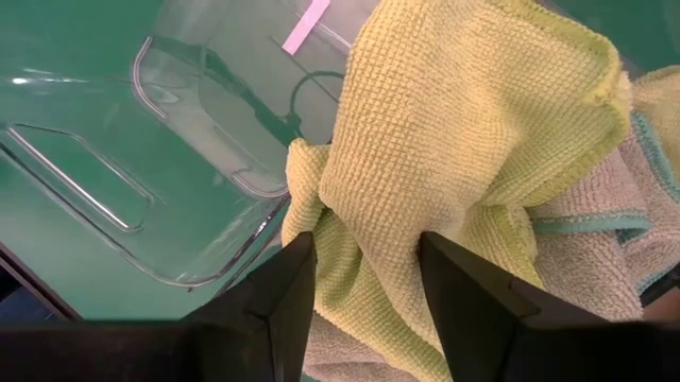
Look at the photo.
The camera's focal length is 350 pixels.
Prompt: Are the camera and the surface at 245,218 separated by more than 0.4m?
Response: No

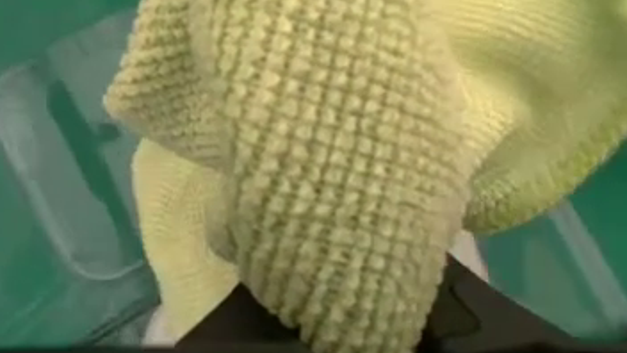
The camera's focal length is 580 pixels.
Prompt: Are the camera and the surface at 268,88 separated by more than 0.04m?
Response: Yes

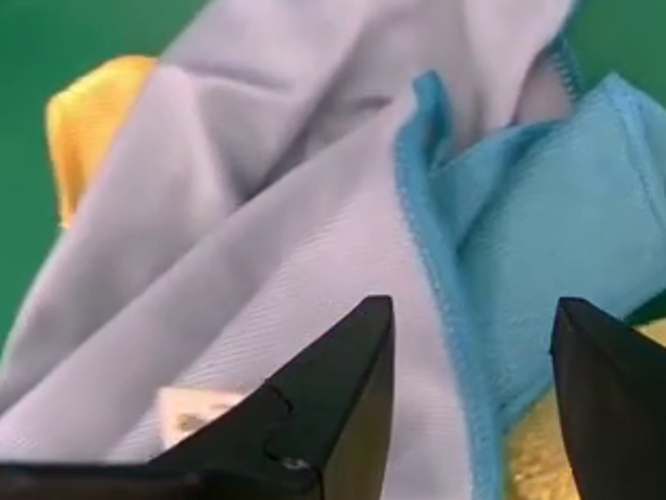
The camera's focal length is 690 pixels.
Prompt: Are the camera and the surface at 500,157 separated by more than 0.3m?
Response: No

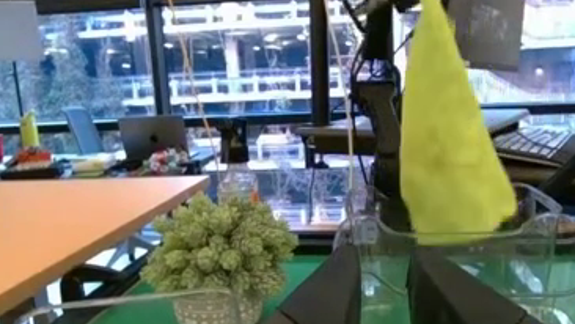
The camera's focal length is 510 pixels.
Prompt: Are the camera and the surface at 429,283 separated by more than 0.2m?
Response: No

